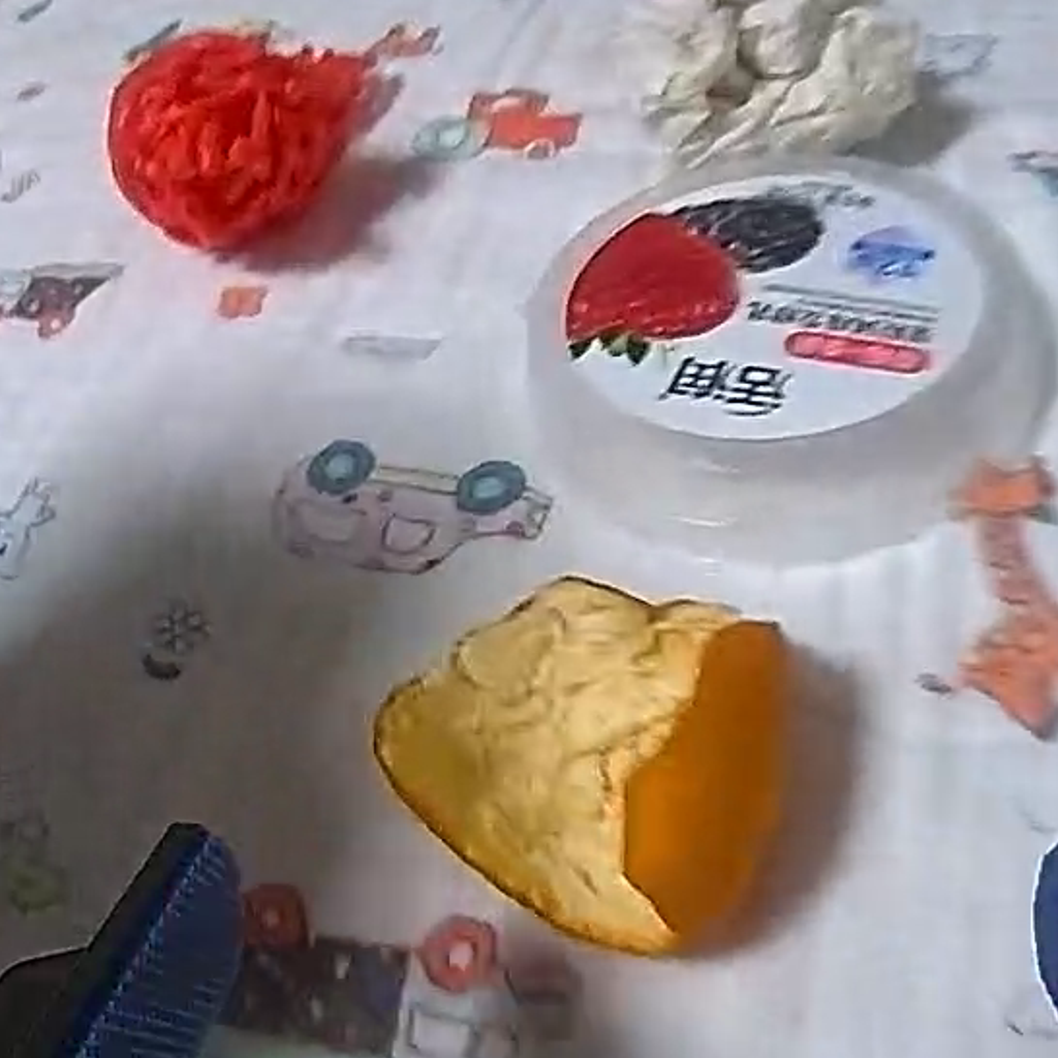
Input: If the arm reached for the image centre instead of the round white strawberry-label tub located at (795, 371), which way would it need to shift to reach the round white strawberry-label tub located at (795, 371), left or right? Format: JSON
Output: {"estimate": "right"}
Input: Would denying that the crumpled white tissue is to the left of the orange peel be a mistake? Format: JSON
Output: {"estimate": "no"}
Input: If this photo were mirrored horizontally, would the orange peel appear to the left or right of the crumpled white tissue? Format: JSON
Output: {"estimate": "right"}
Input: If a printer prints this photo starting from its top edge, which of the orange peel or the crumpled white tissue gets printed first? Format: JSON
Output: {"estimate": "the crumpled white tissue"}
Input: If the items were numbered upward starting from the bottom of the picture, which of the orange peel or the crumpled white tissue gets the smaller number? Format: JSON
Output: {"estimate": "the orange peel"}
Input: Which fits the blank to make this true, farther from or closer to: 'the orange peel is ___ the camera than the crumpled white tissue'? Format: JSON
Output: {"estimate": "closer to"}
